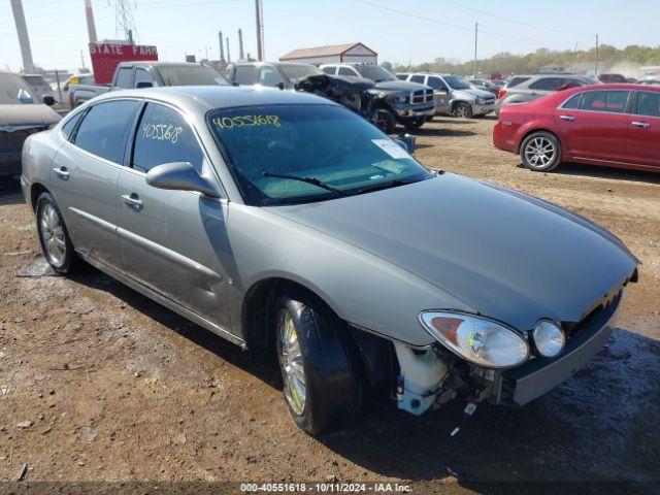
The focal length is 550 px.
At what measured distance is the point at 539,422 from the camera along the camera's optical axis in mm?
2801

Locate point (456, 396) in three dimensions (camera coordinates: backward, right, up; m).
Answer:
(-2.32, 0.53, -0.63)

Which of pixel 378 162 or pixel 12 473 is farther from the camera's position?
pixel 378 162

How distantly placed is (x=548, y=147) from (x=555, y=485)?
307 inches

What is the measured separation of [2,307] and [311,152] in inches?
110

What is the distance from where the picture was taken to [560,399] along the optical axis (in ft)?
9.84

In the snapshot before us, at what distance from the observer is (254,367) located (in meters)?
3.36

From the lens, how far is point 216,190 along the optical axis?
115 inches

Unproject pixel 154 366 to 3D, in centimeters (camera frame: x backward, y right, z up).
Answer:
(-339, -109, -74)

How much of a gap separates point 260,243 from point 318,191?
0.50 meters

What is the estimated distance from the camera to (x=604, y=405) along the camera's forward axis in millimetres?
2957

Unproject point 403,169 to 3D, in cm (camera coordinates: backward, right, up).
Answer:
(-354, 47, 50)

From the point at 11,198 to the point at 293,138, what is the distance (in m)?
6.18

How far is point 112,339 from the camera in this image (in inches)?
147

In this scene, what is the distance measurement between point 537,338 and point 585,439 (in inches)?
34.8

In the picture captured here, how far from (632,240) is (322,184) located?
4087 millimetres

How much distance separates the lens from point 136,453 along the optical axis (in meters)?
2.62

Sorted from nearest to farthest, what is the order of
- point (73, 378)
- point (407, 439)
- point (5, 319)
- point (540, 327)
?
point (540, 327) < point (407, 439) < point (73, 378) < point (5, 319)

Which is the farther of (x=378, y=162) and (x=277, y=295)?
(x=378, y=162)

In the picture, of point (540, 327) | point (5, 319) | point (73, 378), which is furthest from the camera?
point (5, 319)

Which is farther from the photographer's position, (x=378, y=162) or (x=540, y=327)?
(x=378, y=162)

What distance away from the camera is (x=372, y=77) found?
16656 millimetres

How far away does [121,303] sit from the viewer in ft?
14.0
